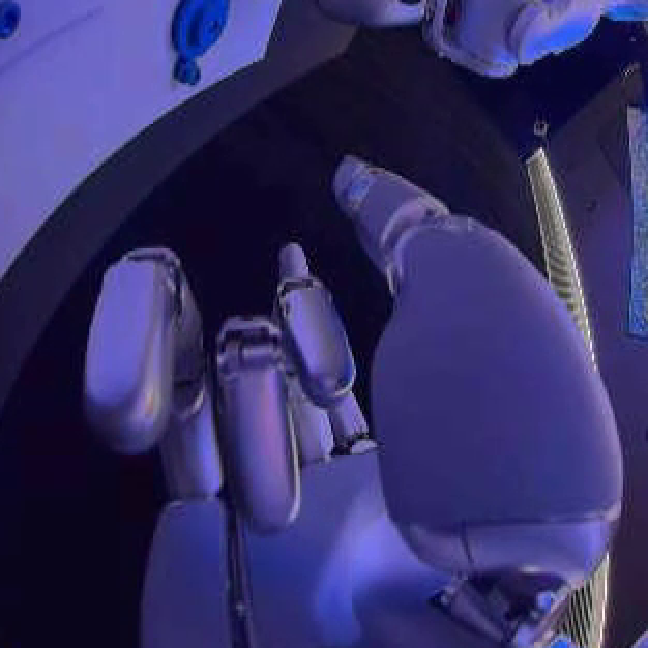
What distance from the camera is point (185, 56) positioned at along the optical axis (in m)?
0.190

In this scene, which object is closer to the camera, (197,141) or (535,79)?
(197,141)

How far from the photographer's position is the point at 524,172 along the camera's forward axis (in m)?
1.942

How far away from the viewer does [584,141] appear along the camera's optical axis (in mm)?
1403

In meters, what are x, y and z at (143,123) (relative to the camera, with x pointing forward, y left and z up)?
(0.210, 0.177, 0.142)

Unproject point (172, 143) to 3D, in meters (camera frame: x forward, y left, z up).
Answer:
(0.287, 0.189, 0.165)

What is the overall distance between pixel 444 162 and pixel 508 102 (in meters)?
1.464

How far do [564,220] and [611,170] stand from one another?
1.616 feet

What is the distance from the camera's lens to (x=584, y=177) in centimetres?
135.8

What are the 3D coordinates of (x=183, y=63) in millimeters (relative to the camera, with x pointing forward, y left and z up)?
(196, 138, 181)

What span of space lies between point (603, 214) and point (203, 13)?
2.197 m

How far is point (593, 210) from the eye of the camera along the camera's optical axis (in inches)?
49.01

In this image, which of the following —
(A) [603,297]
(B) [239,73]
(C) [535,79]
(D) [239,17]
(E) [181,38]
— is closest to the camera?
(E) [181,38]

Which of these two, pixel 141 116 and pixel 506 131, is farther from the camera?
pixel 506 131

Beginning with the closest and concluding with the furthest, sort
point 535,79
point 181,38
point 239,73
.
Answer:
point 181,38 < point 239,73 < point 535,79

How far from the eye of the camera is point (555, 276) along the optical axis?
141.7 cm

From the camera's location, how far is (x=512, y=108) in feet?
6.156

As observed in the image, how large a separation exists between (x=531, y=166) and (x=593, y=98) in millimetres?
849

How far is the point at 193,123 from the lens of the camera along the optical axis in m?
0.300

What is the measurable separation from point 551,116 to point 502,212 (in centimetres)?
135.0

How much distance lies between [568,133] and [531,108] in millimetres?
407

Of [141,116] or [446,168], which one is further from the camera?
[446,168]

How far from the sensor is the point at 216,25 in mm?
184
